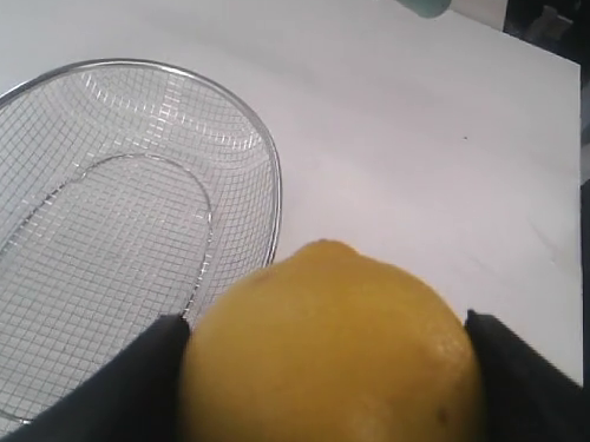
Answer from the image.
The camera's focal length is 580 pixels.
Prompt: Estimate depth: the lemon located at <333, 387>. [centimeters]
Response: 8.8cm.

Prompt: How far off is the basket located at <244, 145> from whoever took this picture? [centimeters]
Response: 43.4cm.

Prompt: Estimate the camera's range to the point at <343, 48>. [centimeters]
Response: 61.5cm.

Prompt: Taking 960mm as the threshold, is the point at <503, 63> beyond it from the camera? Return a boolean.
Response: False

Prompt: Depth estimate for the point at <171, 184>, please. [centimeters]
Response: 44.8cm.

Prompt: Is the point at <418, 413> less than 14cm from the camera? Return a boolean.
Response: True

